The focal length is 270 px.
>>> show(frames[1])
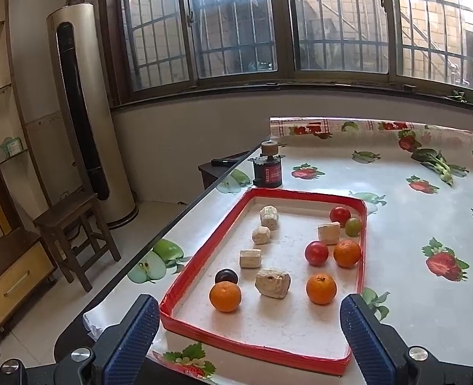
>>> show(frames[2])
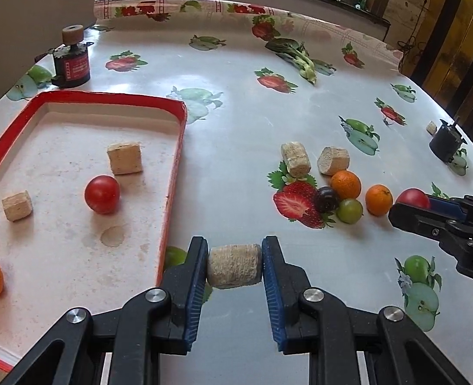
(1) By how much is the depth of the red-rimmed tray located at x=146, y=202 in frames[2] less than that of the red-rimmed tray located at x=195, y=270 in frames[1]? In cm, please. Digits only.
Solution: 10.5
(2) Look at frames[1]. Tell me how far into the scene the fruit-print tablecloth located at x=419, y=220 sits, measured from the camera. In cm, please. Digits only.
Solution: 39.6
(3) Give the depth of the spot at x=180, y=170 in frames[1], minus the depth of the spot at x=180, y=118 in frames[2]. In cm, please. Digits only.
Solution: 175.3
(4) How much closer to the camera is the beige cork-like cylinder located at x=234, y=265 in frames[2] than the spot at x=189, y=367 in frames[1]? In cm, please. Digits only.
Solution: 10.3
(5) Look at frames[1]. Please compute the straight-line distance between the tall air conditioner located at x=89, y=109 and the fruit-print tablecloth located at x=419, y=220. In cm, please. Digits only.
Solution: 195.5
